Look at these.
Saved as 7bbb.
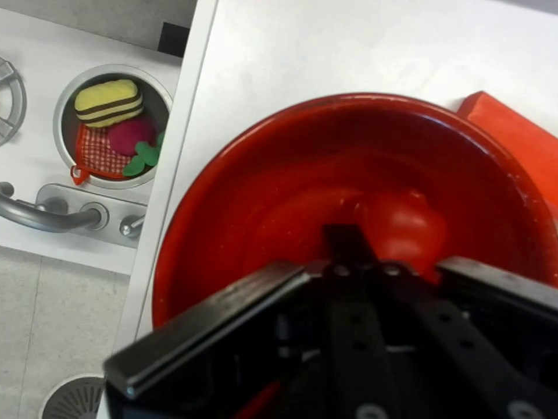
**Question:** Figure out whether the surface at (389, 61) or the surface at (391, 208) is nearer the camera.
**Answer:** the surface at (391, 208)

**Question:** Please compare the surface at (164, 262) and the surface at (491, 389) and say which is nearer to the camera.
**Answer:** the surface at (491, 389)

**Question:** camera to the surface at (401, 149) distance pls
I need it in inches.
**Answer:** 7.0 inches

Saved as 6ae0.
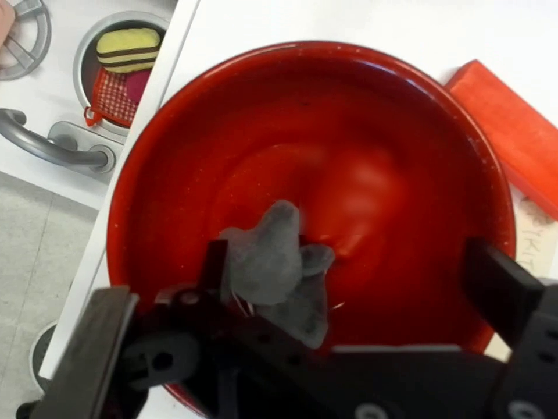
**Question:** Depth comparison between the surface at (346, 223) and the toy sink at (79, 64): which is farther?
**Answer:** the toy sink at (79, 64)

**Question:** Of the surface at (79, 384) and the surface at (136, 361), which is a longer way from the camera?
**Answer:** the surface at (136, 361)

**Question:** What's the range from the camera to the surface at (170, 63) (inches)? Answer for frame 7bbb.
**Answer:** 23.0 inches

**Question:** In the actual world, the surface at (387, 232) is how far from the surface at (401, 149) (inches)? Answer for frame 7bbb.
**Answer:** 1.4 inches

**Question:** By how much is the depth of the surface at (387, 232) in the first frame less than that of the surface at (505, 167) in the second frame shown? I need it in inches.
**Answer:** 1.3 inches

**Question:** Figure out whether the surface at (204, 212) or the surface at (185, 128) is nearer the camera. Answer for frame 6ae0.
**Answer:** the surface at (185, 128)

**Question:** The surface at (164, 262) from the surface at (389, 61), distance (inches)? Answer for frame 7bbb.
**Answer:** 5.9 inches

